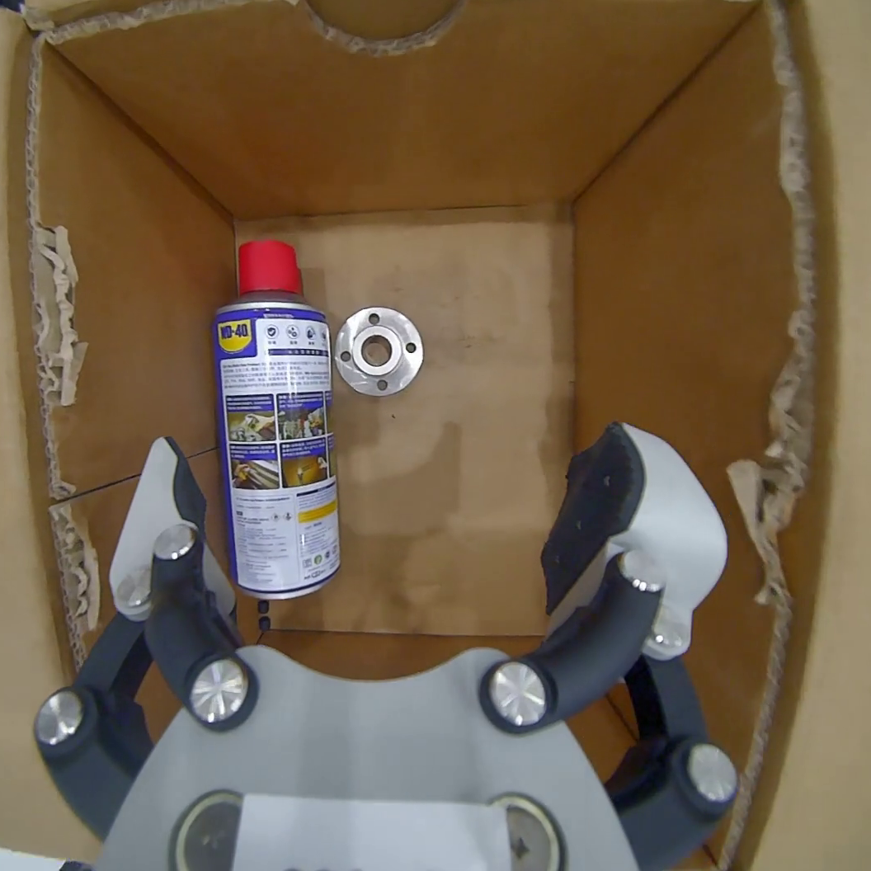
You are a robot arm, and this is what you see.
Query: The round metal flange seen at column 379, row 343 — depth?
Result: Close to 25.6 centimetres.
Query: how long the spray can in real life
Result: 19.3 centimetres or so.
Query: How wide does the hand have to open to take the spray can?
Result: Maybe 5.9 centimetres.
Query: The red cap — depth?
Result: Estimated at 21.1 centimetres.
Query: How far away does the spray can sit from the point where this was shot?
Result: The spray can sits about 19.9 centimetres away.
